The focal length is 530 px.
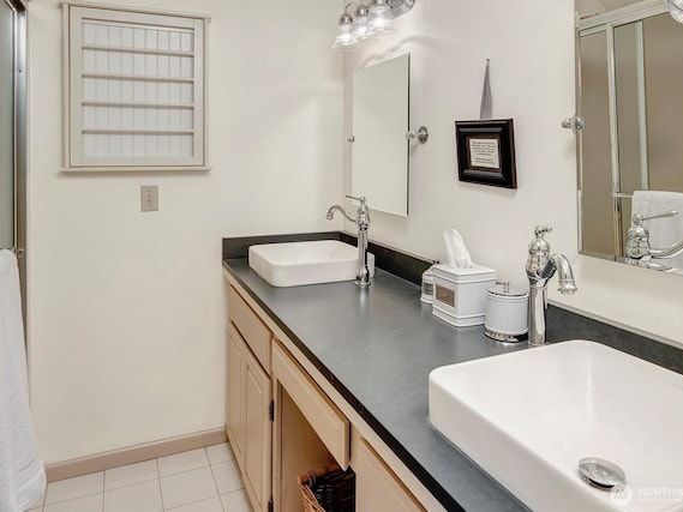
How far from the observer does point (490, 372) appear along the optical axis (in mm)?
1067

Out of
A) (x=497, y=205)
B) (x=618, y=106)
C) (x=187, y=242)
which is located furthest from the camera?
(x=187, y=242)

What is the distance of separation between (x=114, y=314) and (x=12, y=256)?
33.9 inches

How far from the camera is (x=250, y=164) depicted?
2.40 meters

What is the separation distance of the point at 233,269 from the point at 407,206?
0.77m

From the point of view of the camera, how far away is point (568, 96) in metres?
1.31

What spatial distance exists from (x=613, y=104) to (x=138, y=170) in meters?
1.77

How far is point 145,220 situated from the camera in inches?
88.6

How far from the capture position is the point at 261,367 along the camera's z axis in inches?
71.2

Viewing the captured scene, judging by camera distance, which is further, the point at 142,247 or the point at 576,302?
the point at 142,247

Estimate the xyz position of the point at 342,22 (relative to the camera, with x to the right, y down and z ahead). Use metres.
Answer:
(0.00, -0.94, 2.13)

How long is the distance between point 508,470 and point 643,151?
2.49 feet

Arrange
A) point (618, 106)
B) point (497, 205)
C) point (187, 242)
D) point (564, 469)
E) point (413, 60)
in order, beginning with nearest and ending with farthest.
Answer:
point (564, 469) < point (618, 106) < point (497, 205) < point (413, 60) < point (187, 242)

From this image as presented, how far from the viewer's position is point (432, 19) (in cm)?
184

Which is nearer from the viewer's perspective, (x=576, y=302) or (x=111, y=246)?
(x=576, y=302)

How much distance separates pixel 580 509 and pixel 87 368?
2.09 m

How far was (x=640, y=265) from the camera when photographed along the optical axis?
114 cm

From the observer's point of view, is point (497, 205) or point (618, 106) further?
point (497, 205)

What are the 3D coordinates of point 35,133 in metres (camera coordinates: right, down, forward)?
(-1.17, -0.47, 2.03)

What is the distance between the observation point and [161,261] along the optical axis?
230 cm

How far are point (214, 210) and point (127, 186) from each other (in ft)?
1.21

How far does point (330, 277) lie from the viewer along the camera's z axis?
202 cm

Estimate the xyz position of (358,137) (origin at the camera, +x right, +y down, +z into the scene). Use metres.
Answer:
(0.07, -0.53, 2.38)
